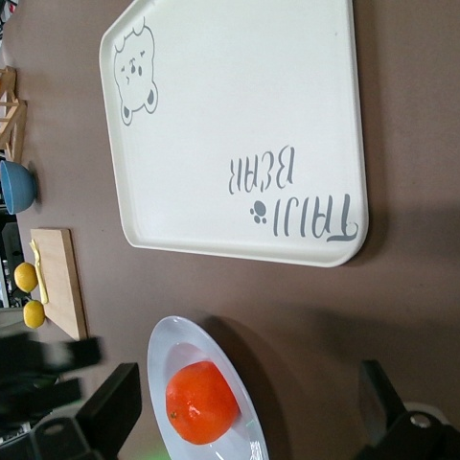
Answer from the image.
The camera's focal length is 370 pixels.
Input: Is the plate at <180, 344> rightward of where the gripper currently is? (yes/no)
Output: No
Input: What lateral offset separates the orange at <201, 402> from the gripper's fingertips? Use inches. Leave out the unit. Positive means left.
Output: 2.2
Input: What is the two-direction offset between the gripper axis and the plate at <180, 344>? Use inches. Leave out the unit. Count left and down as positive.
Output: 3.5, 3.5
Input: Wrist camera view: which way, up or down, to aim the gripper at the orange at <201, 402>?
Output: down
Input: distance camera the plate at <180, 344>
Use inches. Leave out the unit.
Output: 15.7
